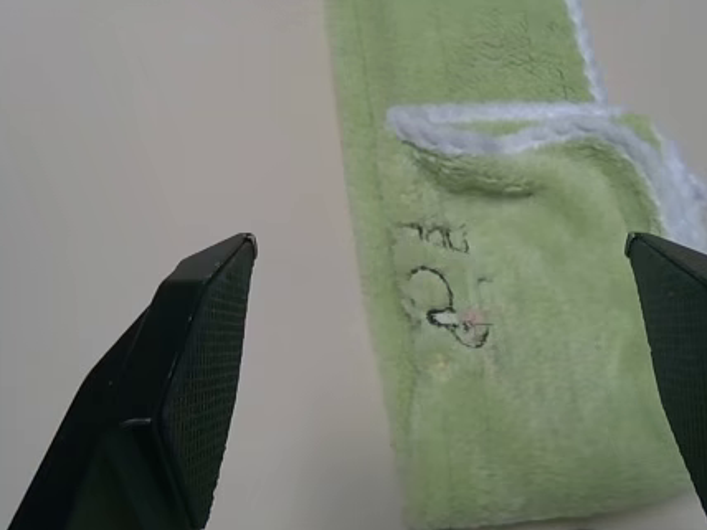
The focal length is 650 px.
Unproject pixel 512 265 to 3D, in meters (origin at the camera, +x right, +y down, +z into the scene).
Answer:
(0.062, 0.000, 0.250)

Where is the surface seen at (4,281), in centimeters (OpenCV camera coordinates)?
(-13.5, 0.6, 25.9)

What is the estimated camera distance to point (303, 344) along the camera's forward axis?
0.856 feet

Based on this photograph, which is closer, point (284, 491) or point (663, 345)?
point (663, 345)

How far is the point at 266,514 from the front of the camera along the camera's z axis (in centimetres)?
24.9

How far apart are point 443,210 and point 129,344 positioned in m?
0.180

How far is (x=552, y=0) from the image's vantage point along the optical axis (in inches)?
11.13

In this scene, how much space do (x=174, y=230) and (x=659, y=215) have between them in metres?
0.193

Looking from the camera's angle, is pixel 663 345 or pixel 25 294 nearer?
pixel 663 345

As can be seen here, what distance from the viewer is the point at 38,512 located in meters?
0.072

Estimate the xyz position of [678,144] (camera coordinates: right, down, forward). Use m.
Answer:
(0.137, -0.051, 0.265)

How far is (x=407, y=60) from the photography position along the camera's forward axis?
27.9cm

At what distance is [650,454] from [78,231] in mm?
233

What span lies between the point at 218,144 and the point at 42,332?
0.101m

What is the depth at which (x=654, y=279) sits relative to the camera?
111mm

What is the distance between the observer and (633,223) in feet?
0.815

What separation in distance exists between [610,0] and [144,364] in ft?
0.903

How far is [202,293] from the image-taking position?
0.101 meters

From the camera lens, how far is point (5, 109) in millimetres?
272

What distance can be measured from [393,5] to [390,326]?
14.4cm
